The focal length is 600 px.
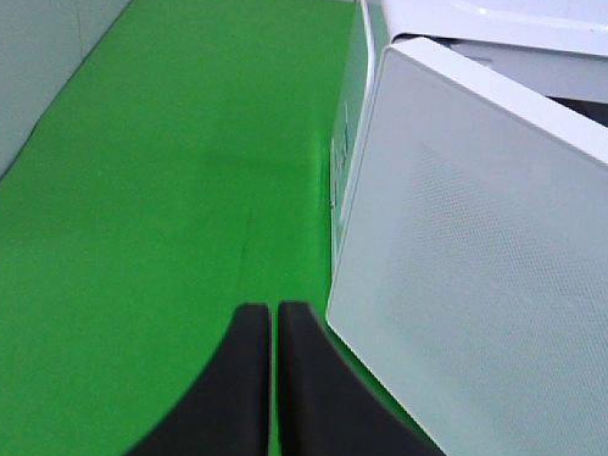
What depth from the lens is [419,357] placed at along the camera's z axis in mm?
423

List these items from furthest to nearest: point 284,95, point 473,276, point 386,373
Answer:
1. point 284,95
2. point 386,373
3. point 473,276

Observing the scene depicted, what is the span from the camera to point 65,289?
0.510 metres

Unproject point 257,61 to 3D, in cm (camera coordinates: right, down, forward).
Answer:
(-6.8, -24.6, 87.6)

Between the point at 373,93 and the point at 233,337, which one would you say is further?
the point at 373,93

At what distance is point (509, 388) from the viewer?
364mm

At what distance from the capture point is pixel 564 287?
12.35 inches

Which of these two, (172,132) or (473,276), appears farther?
(172,132)

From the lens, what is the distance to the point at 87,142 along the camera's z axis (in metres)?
0.677

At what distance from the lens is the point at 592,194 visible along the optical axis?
286 millimetres

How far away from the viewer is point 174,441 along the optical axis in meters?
0.073

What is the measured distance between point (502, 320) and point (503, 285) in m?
0.022

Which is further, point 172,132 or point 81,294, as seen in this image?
point 172,132

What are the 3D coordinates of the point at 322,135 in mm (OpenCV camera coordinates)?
(23, -114, 742)

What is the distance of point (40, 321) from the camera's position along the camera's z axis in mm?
483

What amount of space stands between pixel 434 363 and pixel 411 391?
0.041 metres

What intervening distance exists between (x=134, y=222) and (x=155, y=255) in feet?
0.172

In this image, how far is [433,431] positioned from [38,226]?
1.291 ft

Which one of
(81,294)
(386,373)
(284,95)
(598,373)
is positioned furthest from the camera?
(284,95)

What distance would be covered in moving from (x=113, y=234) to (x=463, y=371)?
342mm

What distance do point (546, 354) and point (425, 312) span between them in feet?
0.279

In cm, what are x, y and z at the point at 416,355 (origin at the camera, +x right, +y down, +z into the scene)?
(7.7, 8.7, 42.6)

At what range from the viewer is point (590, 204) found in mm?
288
